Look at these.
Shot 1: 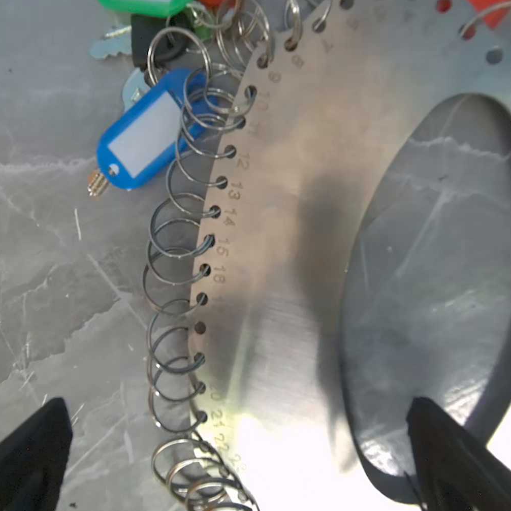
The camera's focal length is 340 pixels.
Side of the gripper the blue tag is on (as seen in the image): left
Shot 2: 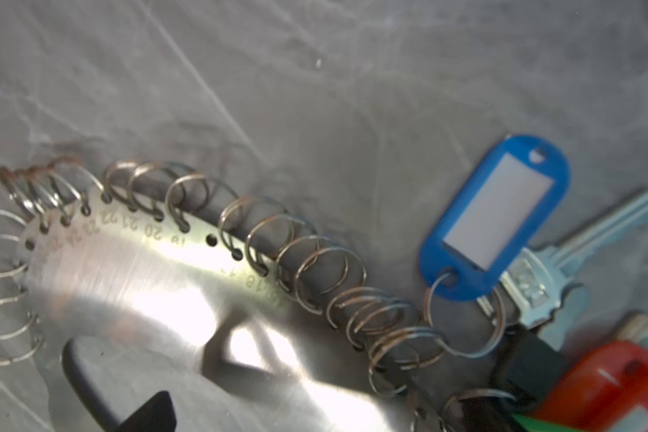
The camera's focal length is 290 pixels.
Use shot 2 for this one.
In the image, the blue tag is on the right.
